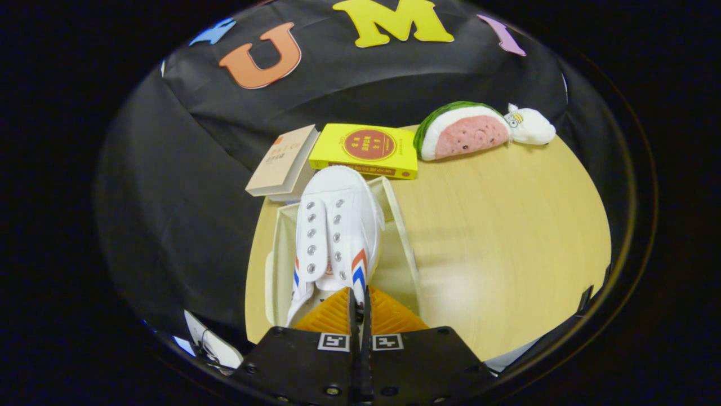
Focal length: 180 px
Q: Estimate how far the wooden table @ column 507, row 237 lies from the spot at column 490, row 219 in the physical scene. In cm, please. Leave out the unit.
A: 6.2
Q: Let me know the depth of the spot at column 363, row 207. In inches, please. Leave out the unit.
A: 6.0
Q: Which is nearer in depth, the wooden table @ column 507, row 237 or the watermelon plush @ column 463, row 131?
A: wooden table
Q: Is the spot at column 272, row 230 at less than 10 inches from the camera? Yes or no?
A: No
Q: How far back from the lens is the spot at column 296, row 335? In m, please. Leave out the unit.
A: 0.060
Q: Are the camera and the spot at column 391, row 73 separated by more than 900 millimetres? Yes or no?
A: No
